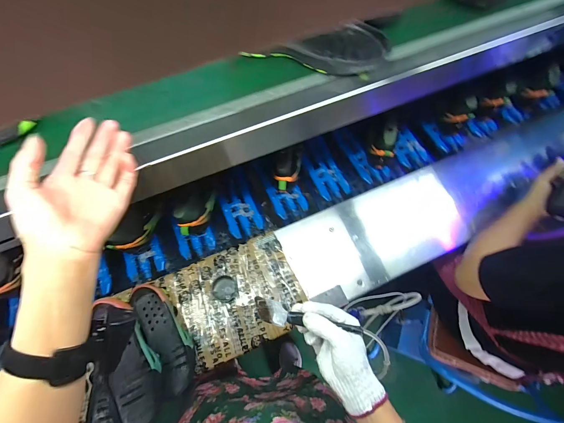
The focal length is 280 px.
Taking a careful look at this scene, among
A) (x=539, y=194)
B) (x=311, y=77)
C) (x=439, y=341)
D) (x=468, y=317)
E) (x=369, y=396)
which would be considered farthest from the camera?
(x=439, y=341)

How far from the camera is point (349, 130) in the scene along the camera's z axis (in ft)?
2.889

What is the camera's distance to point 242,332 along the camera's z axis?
2.103 feet

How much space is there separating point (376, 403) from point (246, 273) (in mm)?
395

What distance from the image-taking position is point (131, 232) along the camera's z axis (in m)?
0.659

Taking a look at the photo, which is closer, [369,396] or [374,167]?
[369,396]

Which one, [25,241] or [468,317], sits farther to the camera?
[468,317]

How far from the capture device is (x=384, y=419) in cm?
36.8

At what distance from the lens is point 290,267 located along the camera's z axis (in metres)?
0.701

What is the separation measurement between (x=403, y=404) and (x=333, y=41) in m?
1.590

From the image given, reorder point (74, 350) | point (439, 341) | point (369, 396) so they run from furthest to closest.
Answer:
point (439, 341) > point (369, 396) > point (74, 350)

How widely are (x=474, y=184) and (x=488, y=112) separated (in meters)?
0.668

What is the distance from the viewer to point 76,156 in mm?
315

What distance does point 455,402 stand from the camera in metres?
1.191

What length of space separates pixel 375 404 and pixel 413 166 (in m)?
0.693

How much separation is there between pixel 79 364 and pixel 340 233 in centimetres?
58.6

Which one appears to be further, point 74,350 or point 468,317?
point 468,317

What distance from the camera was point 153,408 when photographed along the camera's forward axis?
0.541 metres

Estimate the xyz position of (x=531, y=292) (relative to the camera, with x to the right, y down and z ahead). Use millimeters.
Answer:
(483, 157, 538)

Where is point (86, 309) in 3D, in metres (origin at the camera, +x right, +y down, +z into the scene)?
(-0.199, 0.100, 0.282)

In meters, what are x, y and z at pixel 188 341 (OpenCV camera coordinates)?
(-0.204, 0.283, 0.603)

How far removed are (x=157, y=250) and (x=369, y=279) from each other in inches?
22.07

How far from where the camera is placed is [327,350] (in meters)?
0.412
